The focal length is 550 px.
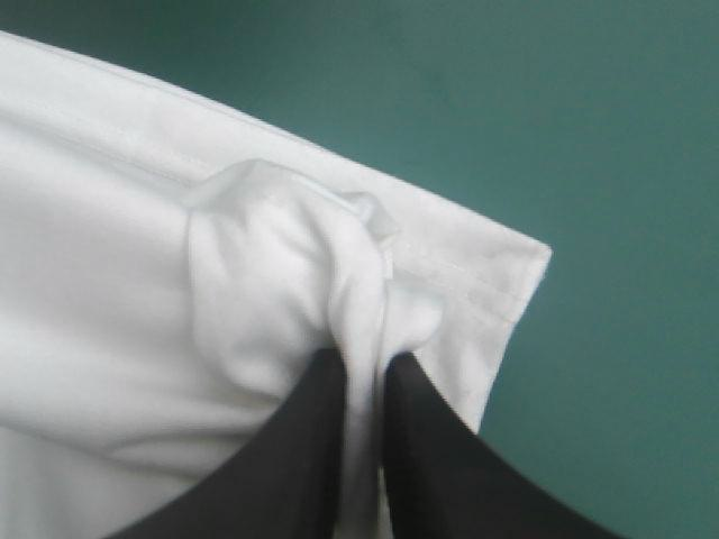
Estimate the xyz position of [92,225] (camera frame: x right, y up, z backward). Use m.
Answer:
(-0.065, 0.004, -0.136)

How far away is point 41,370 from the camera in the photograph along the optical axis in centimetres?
14.0

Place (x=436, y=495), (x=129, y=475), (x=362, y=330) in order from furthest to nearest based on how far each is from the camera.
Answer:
(x=129, y=475)
(x=362, y=330)
(x=436, y=495)

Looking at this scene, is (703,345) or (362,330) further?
(703,345)

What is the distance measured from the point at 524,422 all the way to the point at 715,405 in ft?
0.195

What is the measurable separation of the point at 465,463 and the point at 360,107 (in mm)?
118

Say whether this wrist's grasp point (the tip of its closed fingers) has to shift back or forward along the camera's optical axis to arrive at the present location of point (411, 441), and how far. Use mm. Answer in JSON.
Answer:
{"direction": "back", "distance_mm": 39}

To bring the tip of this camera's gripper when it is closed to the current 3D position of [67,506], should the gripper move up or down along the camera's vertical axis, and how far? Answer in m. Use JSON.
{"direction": "down", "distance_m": 0.040}

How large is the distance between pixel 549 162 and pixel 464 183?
2.7 centimetres

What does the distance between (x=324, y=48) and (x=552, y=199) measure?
8.3 centimetres

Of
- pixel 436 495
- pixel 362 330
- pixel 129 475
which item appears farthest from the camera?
pixel 129 475

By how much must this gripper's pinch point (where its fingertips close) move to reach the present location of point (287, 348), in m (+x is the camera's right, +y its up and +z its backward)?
(-0.018, 0.008, -0.006)

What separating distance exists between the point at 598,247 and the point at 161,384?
0.131m

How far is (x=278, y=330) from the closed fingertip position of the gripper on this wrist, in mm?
24

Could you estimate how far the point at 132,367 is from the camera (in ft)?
0.459

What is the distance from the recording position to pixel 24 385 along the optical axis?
0.139 metres

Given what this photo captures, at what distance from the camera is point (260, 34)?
0.169m

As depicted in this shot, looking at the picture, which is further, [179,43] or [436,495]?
[179,43]

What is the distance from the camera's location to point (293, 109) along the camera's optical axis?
168 mm

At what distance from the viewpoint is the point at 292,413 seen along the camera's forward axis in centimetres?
9.0

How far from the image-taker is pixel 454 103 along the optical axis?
170 millimetres

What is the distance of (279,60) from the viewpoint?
0.169 metres

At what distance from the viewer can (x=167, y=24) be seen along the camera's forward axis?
168mm

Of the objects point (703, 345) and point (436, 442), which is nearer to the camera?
point (436, 442)

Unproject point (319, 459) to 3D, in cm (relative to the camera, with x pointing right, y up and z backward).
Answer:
(-0.5, -3.1, -8.0)

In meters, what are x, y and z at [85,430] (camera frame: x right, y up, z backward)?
(-0.068, -0.047, -0.140)

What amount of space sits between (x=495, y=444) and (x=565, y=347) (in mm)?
36
